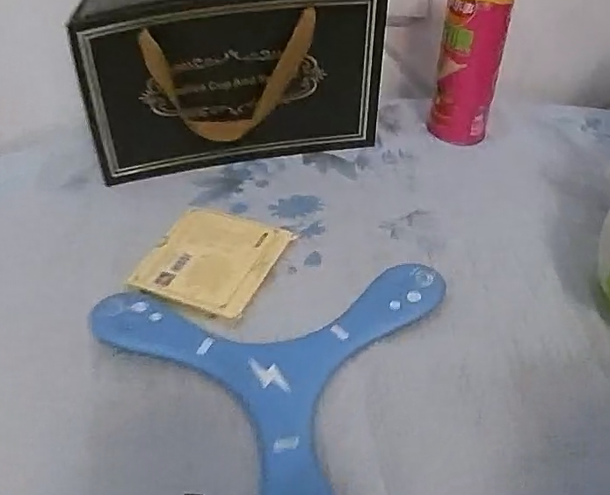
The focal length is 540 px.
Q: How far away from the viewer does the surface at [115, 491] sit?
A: It's about 30.1cm away.
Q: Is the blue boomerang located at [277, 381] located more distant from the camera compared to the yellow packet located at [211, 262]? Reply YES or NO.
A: NO
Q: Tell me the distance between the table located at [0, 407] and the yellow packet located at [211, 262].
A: It comes to 20.0cm.
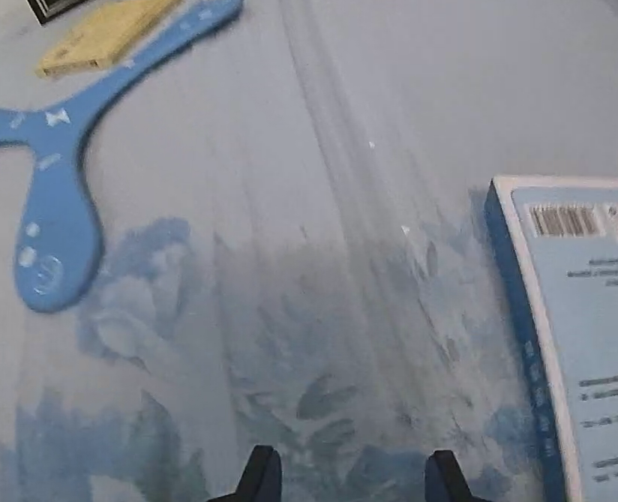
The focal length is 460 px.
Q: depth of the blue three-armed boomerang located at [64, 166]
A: Somewhere near 23.8cm.
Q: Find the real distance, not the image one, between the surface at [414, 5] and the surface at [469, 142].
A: It's about 15.0cm.
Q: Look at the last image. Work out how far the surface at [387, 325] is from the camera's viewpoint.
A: About 16.3cm from the camera.
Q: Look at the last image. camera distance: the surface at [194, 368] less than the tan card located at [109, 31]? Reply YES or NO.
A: YES
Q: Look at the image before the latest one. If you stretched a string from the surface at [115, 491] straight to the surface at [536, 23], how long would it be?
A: 69.6cm or so.
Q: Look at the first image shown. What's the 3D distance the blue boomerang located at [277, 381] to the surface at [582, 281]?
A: About 27.8cm, straight-line.
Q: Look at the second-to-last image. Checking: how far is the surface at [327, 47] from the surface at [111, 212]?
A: Roughly 25.3cm.
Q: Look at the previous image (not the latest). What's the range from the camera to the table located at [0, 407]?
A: Around 34.5cm.
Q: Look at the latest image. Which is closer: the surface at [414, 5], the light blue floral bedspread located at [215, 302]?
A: Pretty sure it's the light blue floral bedspread located at [215, 302].
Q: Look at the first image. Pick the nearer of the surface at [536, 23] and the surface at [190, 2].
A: It looks like the surface at [190, 2] is nearer.
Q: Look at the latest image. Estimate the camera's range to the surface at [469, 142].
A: About 20.7cm.
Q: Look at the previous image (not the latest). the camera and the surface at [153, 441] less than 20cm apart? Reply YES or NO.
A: NO
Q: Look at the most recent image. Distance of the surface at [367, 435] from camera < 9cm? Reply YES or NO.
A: NO
